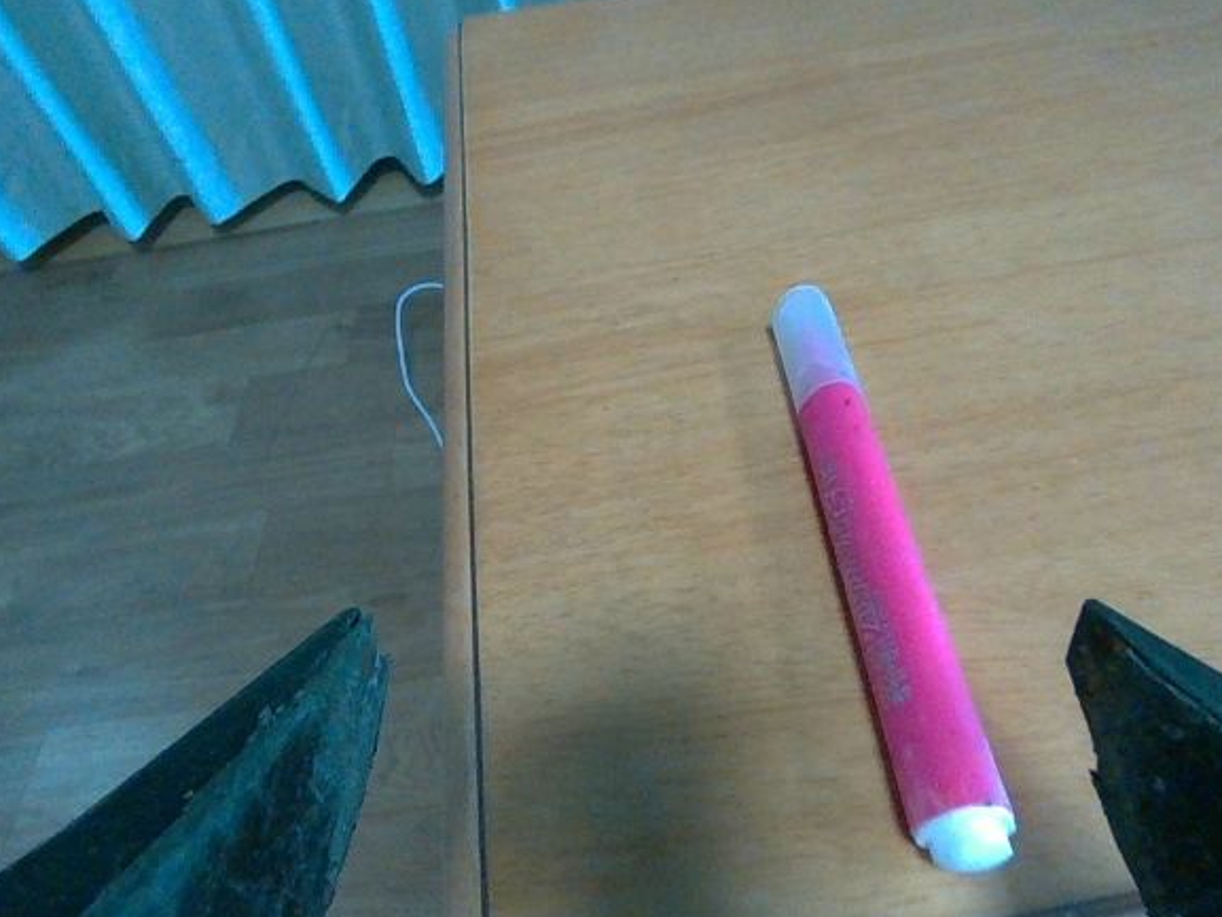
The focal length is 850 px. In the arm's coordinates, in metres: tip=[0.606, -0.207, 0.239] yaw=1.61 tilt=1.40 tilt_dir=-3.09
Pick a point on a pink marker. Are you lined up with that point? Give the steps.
Pink marker: pixel (960, 818)
Going straight down, the gripper lands at: (714, 876)
Error right in the image ~ 0.038 m
Error up in the image ~ 0.002 m
Image right, in the arm's axes = (cos(yaw), sin(yaw)) = (cos(1.61), sin(1.61)) = (-0.039, 0.999)
Image up, in the arm's axes = (-sin(yaw), cos(yaw)) = (-0.999, -0.039)
Move = error right * image right + error up * image up = 0.038 * (-0.039, 0.999) + 0.002 * (-0.999, -0.039) = (-0.003, 0.038) m
Goal = tip + move = (0.606, -0.207) + (-0.003, 0.038) = (0.603, -0.169) m
Length of the move = sqrt((-0.003)**2 + 0.038**2) = 0.038 m
Lined up (within 0.02 m)? 0.038 >= 0.02, so no
